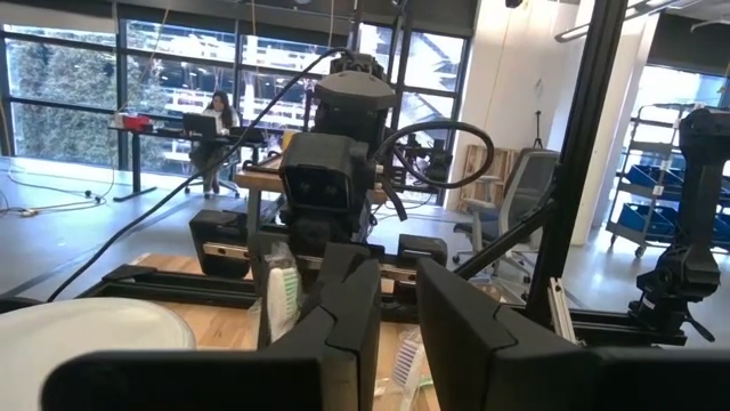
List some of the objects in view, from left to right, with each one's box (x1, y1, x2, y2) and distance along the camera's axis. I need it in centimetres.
- white plate: [0, 298, 195, 411]; 15.8 cm
- black desk: [108, 127, 265, 202]; 364.4 cm
- red box: [122, 115, 151, 131]; 376.1 cm
- black laptop: [182, 113, 218, 138]; 363.9 cm
- gray office chair: [453, 148, 559, 283]; 224.5 cm
- metal shelf cart: [606, 105, 689, 258]; 351.1 cm
- blue plastic bin: [618, 203, 678, 241]; 351.3 cm
- blue plastic bin: [626, 166, 683, 201]; 357.7 cm

